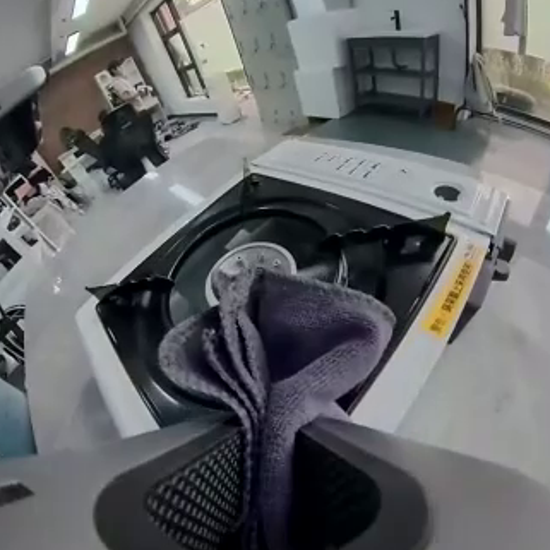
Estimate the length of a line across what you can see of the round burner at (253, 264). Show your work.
Actual size ≈ 6.4 cm
Opposite edges: (206, 283), (289, 251)
Apparent size = √((289 − 206)² + (283 − 251)²) = 89 px
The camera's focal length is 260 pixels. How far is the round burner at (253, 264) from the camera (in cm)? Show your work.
Depth = focal length × actual size / apparent size = 260 × 6.4 / 89 = 18.7 cm
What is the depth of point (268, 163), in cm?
27.1
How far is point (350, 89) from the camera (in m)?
2.010
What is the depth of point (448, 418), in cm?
15.2
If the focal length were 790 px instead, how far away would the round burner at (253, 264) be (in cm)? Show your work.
Depth = focal length × actual size / apparent size = 790 × 6.4 / 89 = 56.8 cm
